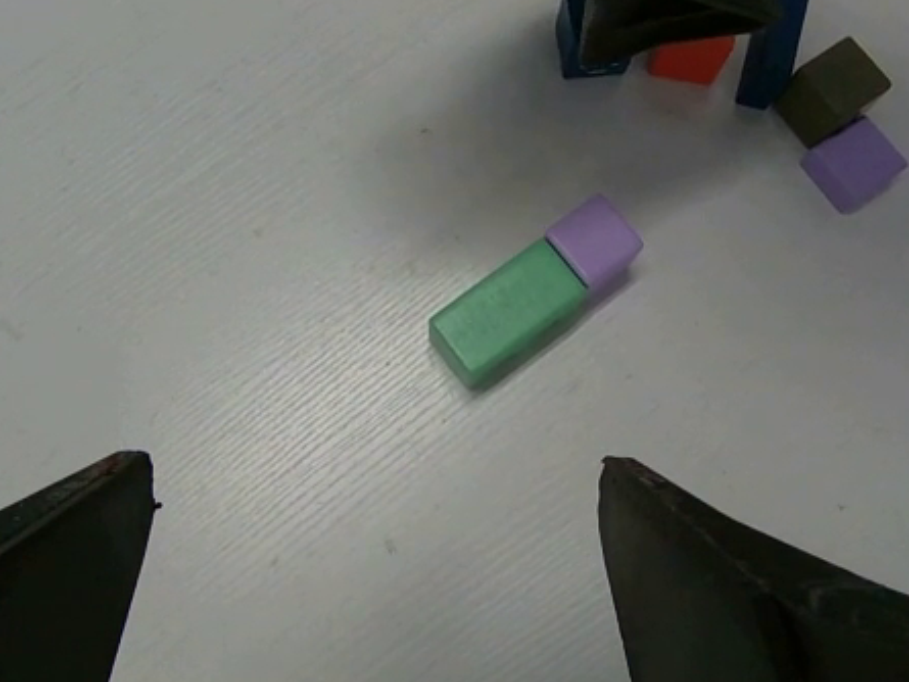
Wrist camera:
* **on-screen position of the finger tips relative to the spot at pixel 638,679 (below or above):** above
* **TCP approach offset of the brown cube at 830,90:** 22.7 centimeters
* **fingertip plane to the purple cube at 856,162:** 21.1 centimeters
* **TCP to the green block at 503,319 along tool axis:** 14.2 centimeters
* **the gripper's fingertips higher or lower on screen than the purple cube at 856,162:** lower
